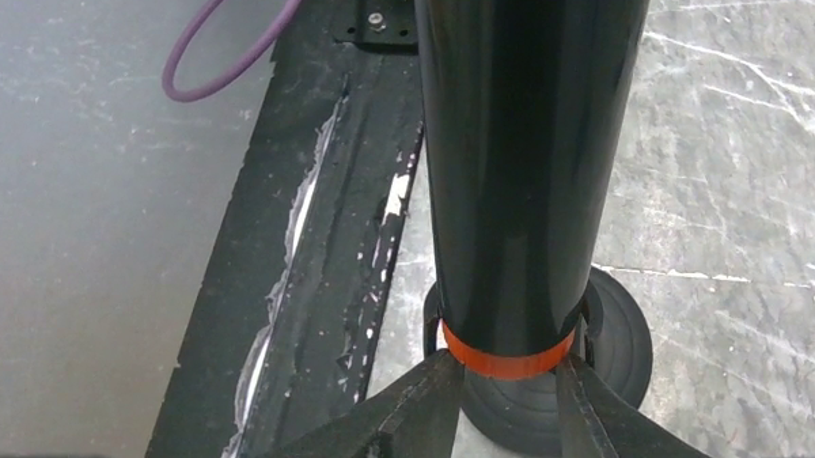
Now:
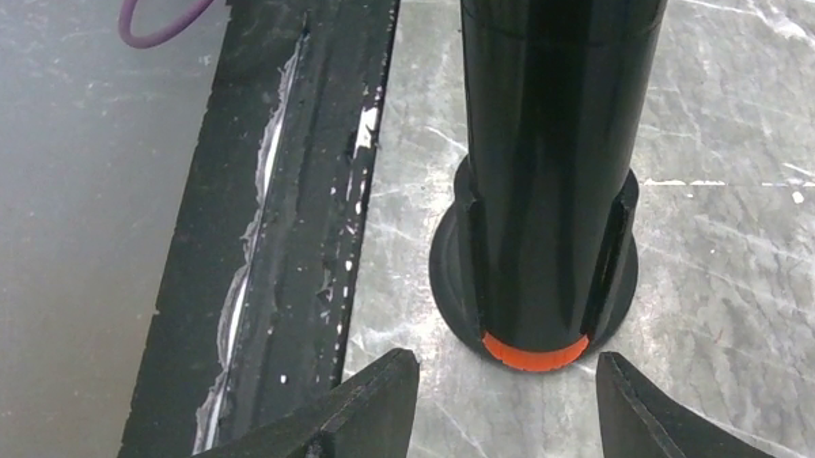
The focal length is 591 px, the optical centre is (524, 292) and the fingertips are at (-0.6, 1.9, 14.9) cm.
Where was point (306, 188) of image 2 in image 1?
[333, 251]
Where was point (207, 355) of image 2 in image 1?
[223, 414]
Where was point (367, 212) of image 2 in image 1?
[391, 280]
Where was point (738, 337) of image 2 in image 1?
[751, 440]
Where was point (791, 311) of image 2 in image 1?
[806, 417]
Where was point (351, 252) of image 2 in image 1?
[373, 320]
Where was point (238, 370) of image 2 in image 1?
[253, 431]
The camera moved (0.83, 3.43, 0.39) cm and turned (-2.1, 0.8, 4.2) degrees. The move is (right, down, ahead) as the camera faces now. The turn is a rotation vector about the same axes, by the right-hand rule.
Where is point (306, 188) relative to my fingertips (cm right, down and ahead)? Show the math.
Same point in image 1: (333, 251)
Lens distortion: small
Without the rotation = (333, 251) rotated by (2.1, -0.8, -4.2) degrees = (320, 243)
Disparity in y = 243 - 188 = 55 px
Pixels from centre = 243 - 292 = -49 px
Depth = (focal length × move down - pixels from centre × move ahead) / disparity = (591 × 3.43 - (-49) × 0.39) / 55 = (2027.13 - (-19.11)) / 55 = 2046.24 / 55 = 37.2 cm
Right of the camera = (x - centre x) × depth / focal length = (306 - 524) × 37.2 / 591 = -13.7 cm
Down from the camera = (y - centre y) × depth / focal length = (188 - 292) × 37.2 / 591 = -6.5 cm
From the fingertips = (right, down, depth) - fingertips = (-13.7, -6.5, 37.2) - (-0.6, 1.9, 14.9) = (-13.1, -8.4, 22.3) cm
Between the fingers? no
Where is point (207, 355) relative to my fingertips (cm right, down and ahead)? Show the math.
Same point in image 1: (223, 414)
Lens distortion: small
Without the rotation = (223, 414) rotated by (2.1, -0.8, -4.2) degrees = (224, 414)
Disparity in y = 414 - 355 = 59 px
Pixels from centre = 414 - 292 = 122 px
Depth = (focal length × move down - pixels from centre × move ahead) / disparity = (591 × 3.43 - 122 × 0.39) / 59 = (2027.13 - 47.58) / 59 = 1979.55 / 59 = 33.6 cm
Right of the camera ≈ -18.2 cm
Down from the camera ≈ 3.6 cm
From the fingertips = (right, down, depth) - fingertips = (-18.2, 3.6, 33.6) - (-0.6, 1.9, 14.9) = (-17.6, 1.7, 18.7) cm
Between the fingers? no
